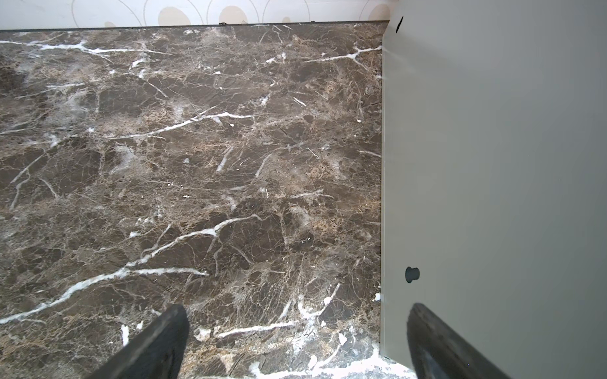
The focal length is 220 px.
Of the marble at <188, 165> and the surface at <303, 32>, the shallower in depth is the marble at <188, 165>.
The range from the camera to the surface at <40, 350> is 20.2 cm.
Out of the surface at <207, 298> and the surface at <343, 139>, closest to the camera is the surface at <207, 298>.
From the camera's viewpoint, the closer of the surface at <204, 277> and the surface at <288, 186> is the surface at <204, 277>.
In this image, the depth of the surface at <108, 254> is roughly 24.2 cm.
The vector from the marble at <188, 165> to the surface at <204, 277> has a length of 14.1 cm.
